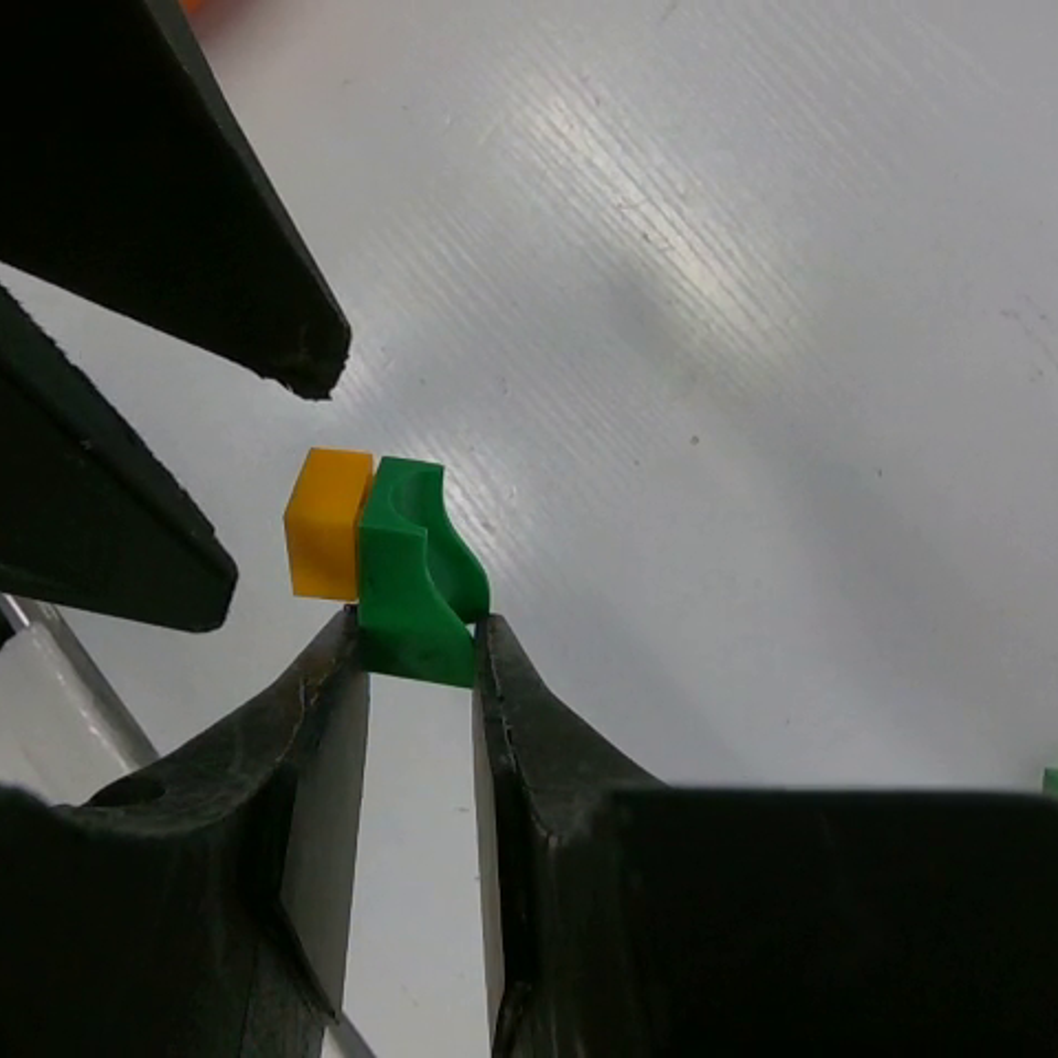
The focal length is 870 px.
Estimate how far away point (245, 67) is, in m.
0.37
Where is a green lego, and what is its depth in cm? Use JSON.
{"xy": [422, 578], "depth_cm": 12.3}
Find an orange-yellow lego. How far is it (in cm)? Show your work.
Position in the image: (333, 483)
Edges: (315, 596), (334, 451)
Span in the image = sqrt((334 - 315)^2 + (596 - 451)^2) = 146 px
True span: about 2.1 cm
Distance = focal length * true span / span in the image = 870 * 2.1 / 146 = 12.5 cm
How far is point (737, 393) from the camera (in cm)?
31.7
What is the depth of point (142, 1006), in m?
0.04
